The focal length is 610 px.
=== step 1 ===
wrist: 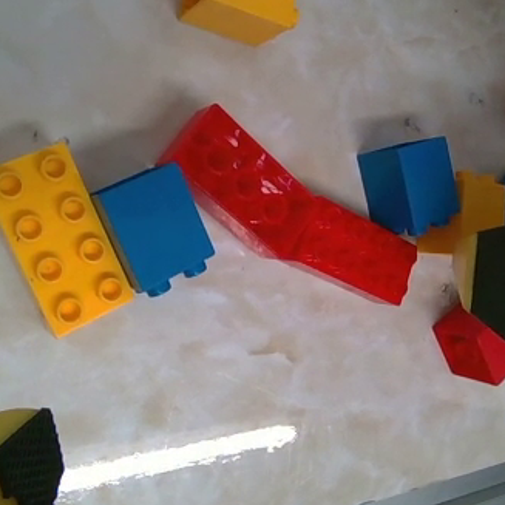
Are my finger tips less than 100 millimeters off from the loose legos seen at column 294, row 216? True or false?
false
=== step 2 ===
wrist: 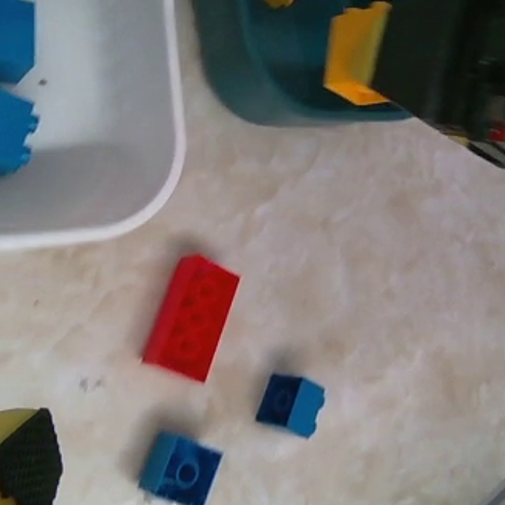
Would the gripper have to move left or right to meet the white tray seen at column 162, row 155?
left
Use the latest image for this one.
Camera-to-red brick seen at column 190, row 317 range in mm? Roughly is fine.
331 millimeters
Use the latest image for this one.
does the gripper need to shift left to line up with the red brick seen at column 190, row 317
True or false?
true
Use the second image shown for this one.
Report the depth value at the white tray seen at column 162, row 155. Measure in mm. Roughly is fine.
292 millimeters
